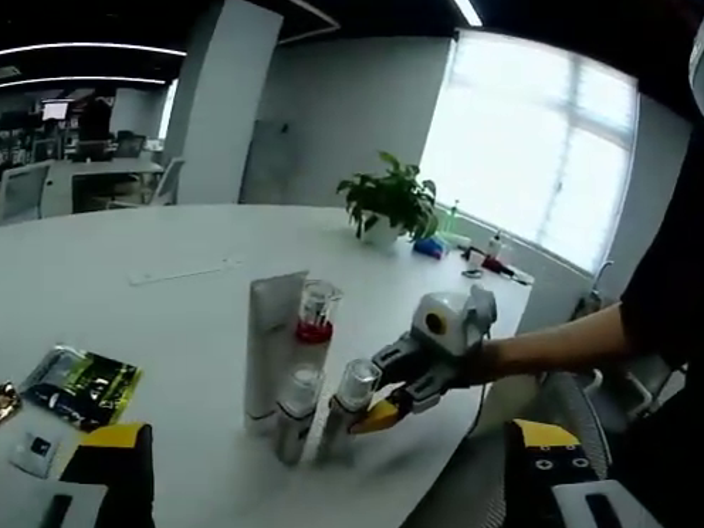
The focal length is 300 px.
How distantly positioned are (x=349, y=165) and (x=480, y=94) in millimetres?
1525

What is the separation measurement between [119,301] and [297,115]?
3.581 meters

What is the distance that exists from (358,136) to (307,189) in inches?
34.80

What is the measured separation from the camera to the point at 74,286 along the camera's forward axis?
0.384 metres

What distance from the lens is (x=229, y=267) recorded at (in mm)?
647

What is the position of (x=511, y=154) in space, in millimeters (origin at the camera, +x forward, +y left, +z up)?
(2121, -1324, 929)

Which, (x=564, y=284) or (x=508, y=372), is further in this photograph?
(x=564, y=284)

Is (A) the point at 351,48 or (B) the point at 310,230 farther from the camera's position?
(A) the point at 351,48

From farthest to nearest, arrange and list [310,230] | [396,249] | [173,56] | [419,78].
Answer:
1. [173,56]
2. [419,78]
3. [396,249]
4. [310,230]

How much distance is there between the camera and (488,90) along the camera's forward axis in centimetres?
213.0

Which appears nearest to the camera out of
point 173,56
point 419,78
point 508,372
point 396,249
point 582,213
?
point 508,372

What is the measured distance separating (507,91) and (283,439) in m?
2.831

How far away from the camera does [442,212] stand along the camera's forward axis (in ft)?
8.206

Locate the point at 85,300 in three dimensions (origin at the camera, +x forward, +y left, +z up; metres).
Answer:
(0.365, 0.458, -0.050)

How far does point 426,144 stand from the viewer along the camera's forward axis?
254.5 cm

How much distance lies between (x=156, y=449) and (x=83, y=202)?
3.679m

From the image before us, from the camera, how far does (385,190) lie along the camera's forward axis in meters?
1.057

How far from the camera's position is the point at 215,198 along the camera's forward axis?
113.31 inches

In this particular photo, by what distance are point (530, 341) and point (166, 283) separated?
615 millimetres

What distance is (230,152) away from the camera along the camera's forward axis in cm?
279.6

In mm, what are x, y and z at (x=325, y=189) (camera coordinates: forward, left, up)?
(3265, 283, 830)

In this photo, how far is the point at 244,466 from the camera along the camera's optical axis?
233mm

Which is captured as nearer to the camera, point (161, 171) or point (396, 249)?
point (396, 249)
